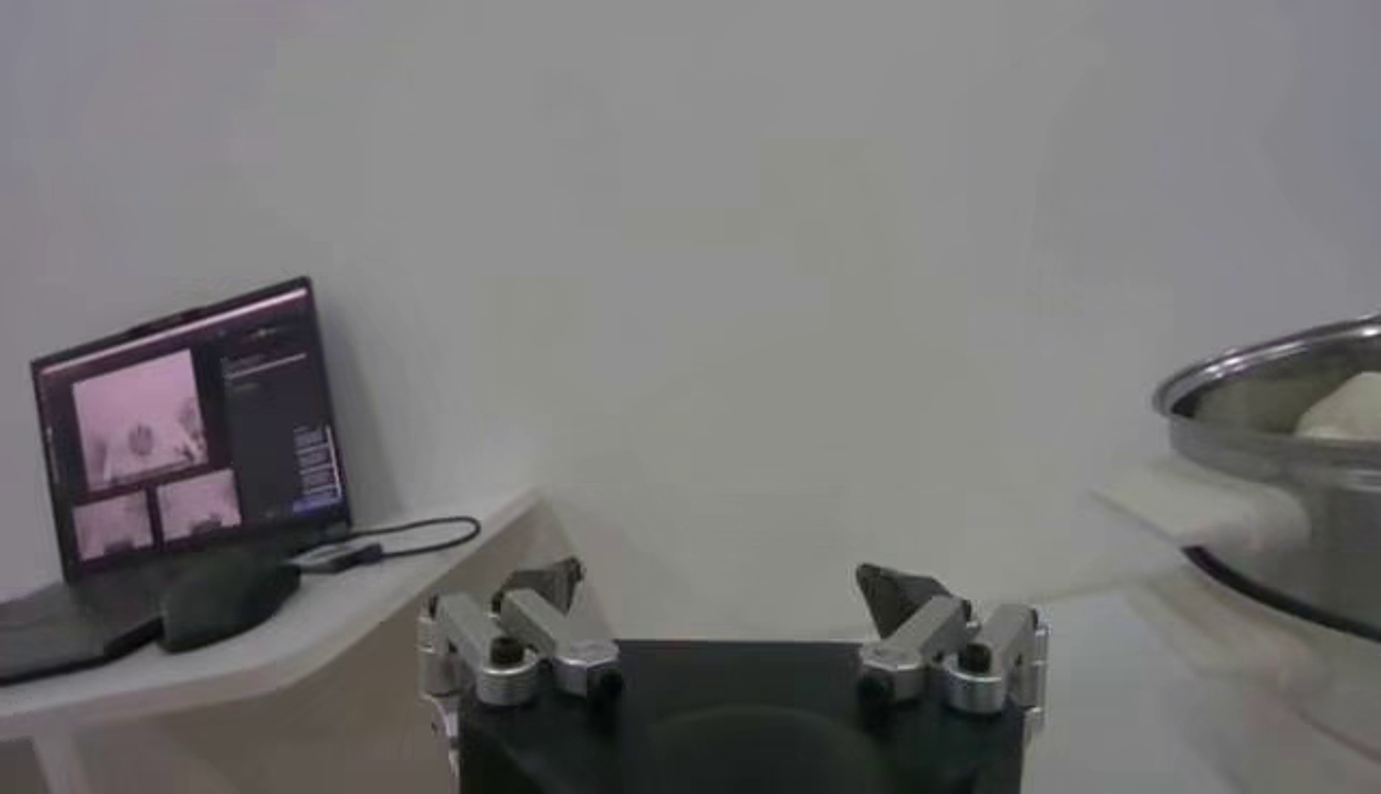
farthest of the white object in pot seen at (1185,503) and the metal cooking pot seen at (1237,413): The metal cooking pot.
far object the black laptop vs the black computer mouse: The black laptop.
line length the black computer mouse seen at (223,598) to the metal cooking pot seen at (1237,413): 60.2 centimeters.
